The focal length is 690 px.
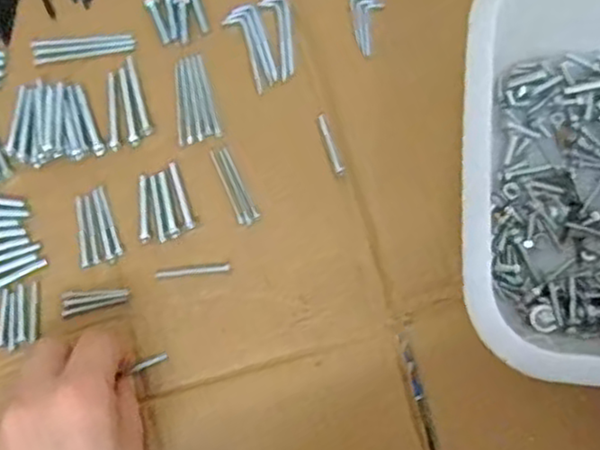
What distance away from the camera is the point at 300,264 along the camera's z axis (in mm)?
397

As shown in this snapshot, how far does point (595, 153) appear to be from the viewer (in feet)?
1.31

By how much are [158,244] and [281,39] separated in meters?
0.14

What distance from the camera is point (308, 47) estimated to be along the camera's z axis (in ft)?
1.37

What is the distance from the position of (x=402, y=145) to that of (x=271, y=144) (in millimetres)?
76

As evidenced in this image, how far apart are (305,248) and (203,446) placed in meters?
0.12

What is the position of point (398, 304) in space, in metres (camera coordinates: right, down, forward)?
(0.055, 0.045, 0.392)

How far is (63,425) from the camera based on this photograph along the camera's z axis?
0.29m

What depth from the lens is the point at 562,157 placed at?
40.0 cm

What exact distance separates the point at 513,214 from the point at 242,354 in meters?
0.17

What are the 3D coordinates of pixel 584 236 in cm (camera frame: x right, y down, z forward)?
(15.8, 0.6, 39.3)

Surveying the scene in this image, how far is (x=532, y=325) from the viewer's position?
377mm

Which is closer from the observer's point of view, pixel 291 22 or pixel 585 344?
pixel 585 344

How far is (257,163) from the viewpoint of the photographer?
402 mm

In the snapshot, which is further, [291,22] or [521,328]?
[291,22]

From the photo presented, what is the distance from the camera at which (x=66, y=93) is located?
40.4 cm

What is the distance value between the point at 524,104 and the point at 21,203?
0.965ft

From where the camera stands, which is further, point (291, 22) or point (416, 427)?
point (291, 22)

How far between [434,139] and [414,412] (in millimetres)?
153

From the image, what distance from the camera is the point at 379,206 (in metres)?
0.40

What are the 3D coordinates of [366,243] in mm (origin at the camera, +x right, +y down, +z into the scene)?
(38, 11, 398)
